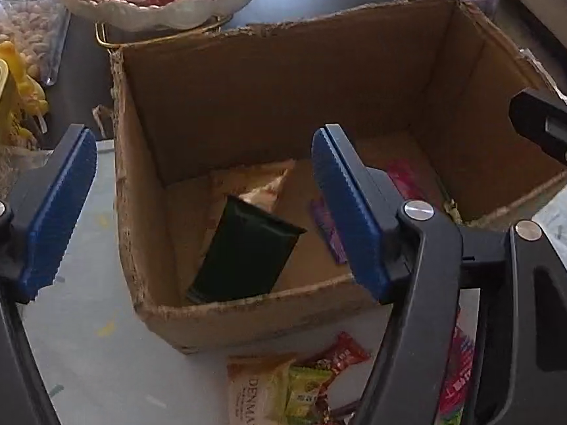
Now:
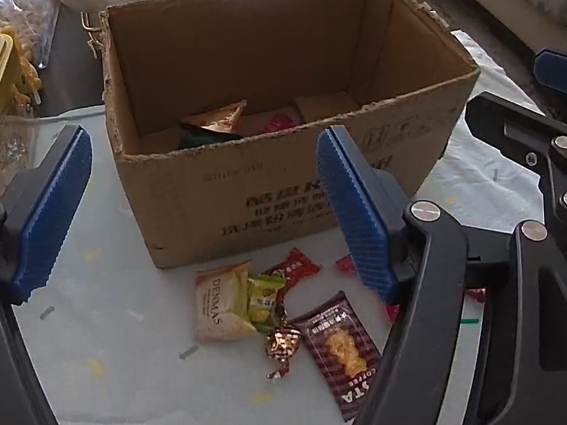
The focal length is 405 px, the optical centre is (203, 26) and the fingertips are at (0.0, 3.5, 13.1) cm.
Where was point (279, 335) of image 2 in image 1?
out of view
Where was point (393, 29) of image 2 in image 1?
[481, 74]
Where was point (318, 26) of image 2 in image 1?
[389, 64]
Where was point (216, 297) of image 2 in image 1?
[251, 400]
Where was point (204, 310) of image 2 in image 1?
[237, 411]
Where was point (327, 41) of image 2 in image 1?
[396, 80]
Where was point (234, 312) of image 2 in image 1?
[272, 418]
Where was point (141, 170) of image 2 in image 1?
[162, 321]
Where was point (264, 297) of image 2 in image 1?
[305, 392]
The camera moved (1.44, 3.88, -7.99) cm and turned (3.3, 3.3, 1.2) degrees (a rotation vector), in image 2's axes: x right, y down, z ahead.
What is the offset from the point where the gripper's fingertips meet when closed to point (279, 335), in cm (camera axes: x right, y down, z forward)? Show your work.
Match in image 1: out of view, so can't triangulate
Estimated depth: about 20.5 cm
Right of the camera: about 4.9 cm
Down from the camera: about 20.2 cm
Offset = (right, down, depth) - fingertips = (4.9, 20.2, 20.5) - (0.0, 3.5, 13.1) = (4.9, 16.7, 7.4) cm
Between the fingers? no
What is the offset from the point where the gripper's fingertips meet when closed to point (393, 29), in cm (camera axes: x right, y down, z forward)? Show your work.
Match in image 1: (481, 74)
Lens distortion: too large to triangulate
Estimated depth: about 31.0 cm
Right of the camera: about 15.8 cm
Down from the camera: about 0.2 cm
Offset = (right, down, depth) - fingertips = (15.8, 0.2, 31.0) - (0.0, 3.5, 13.1) = (15.8, -3.3, 17.9) cm
Between the fingers? no
